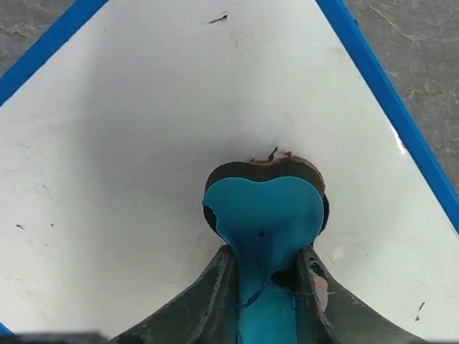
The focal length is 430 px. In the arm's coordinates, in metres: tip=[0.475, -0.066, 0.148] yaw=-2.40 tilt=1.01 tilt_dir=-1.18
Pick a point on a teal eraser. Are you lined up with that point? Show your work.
Teal eraser: pixel (264, 205)
Going straight down, the gripper lands at: (267, 255)
Gap right in the image: about -0.009 m
Gap up in the image: about 0.017 m
Image right, in the arm's axes = (cos(yaw), sin(yaw)) = (cos(-2.40), sin(-2.40)) = (-0.737, -0.675)
Image up, in the arm's axes = (-sin(yaw), cos(yaw)) = (0.675, -0.737)
Move = gap right * image right + gap up * image up = -0.009 * (-0.737, -0.675) + 0.017 * (0.675, -0.737) = (0.018, -0.006) m
New position = tip + move = (0.475, -0.066) + (0.018, -0.006) = (0.493, -0.072) m
Distance to move = sqrt(0.018^2 + (-0.006)^2) = 0.019 m
Lined up (within 0.02 m)? 0.019 < 0.02, so yes
